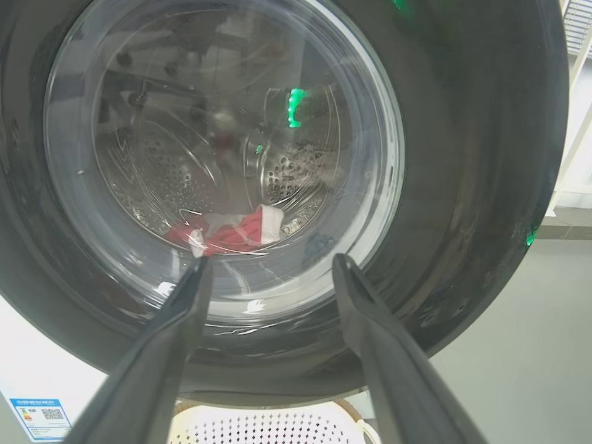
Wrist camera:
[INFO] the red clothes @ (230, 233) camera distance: 401 mm
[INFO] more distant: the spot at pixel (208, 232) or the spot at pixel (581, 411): the spot at pixel (581, 411)
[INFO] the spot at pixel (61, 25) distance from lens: 226 mm
